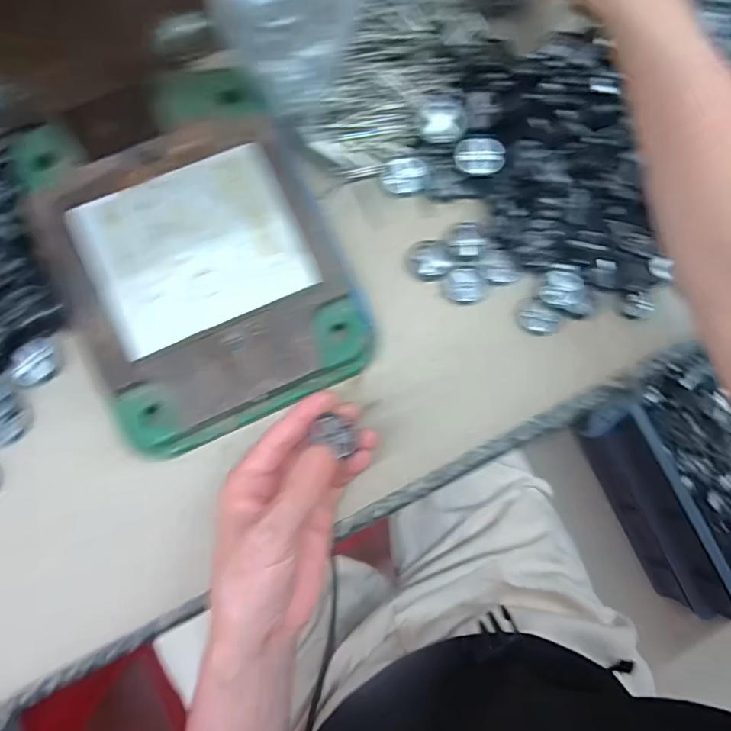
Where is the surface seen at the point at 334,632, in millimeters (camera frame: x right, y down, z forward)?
(-28, 244, 454)

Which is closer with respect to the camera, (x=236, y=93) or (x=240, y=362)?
(x=240, y=362)

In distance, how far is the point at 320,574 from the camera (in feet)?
0.930

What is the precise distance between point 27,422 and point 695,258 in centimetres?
40.3

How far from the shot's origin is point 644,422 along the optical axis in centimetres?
85.8

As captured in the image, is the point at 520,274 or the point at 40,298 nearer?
the point at 40,298

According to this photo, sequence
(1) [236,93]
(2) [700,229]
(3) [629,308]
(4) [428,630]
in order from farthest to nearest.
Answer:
(4) [428,630], (3) [629,308], (1) [236,93], (2) [700,229]

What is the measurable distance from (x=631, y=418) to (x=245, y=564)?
0.826 meters

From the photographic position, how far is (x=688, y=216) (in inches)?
10.78

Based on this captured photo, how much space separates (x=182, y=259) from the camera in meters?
0.277

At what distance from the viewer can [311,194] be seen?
0.335 metres

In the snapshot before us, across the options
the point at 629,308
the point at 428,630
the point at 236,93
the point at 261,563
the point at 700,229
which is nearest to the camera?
the point at 261,563

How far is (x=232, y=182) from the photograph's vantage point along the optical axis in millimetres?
283

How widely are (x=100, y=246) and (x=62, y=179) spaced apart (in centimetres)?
5.1

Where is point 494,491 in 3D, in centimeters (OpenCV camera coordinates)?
(12.8, 12.6, 49.6)

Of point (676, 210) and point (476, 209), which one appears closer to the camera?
point (676, 210)

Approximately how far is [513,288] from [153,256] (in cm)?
22.9

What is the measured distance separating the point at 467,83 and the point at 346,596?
1.472 feet

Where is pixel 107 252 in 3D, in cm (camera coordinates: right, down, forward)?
(-14.1, -6.2, 27.2)

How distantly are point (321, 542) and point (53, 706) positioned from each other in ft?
1.782

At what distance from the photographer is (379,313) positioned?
339 mm

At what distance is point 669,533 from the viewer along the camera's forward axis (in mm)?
904

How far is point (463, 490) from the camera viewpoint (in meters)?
0.506
